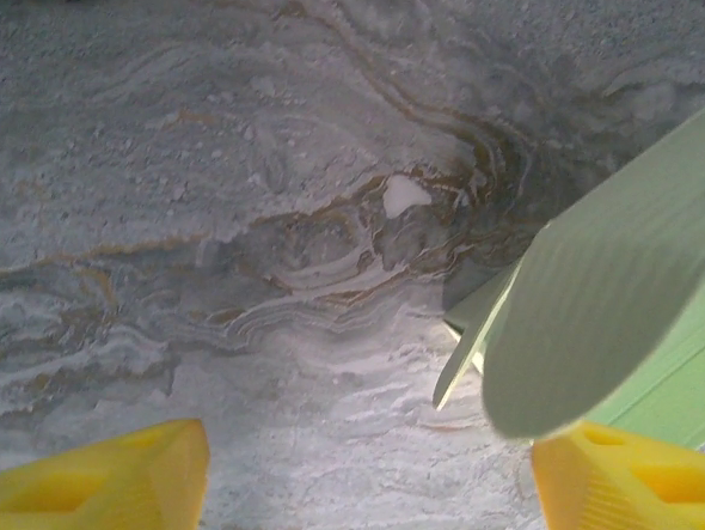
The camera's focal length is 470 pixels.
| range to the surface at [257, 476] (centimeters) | 21.5 |
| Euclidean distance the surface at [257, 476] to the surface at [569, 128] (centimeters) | 21.8 |
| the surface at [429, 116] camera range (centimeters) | 21.0 |
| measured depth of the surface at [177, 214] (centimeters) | 19.9 |
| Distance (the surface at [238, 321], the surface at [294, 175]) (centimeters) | 6.8 |
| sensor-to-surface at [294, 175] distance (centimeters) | 20.4 |
